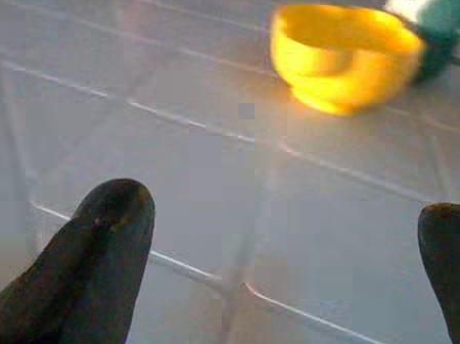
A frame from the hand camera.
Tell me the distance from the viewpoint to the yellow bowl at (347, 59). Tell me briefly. The z-distance from the camera to the yellow bowl at (347, 59) is 0.253 metres.
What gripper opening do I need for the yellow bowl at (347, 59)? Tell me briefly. A grasp on the yellow bowl at (347, 59) requires a jaw opening of about 0.100 metres.
